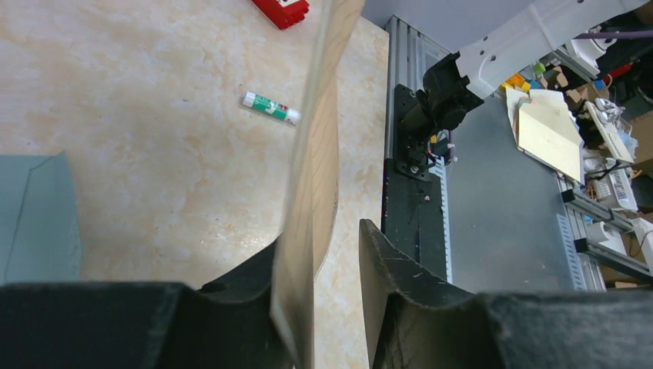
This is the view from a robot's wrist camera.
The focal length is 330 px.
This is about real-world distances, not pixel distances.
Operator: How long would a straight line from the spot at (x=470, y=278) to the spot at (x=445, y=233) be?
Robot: 0.080 m
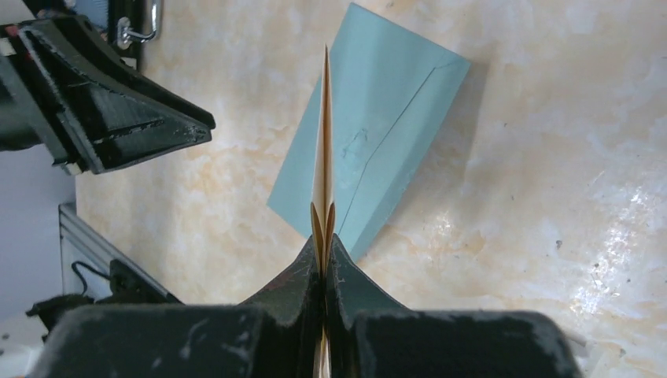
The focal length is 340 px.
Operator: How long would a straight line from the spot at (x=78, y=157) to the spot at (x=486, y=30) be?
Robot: 0.304 m
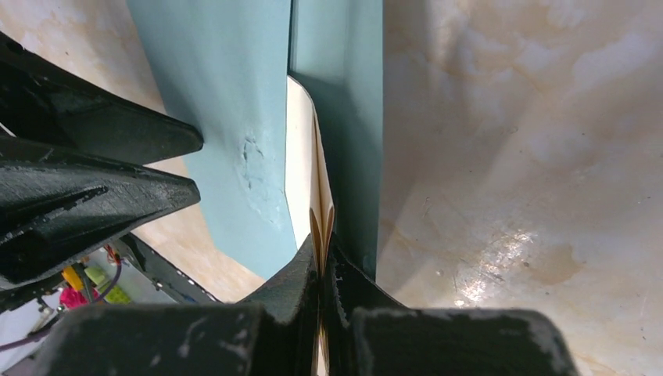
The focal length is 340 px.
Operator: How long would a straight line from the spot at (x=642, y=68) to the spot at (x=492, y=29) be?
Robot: 0.030 m
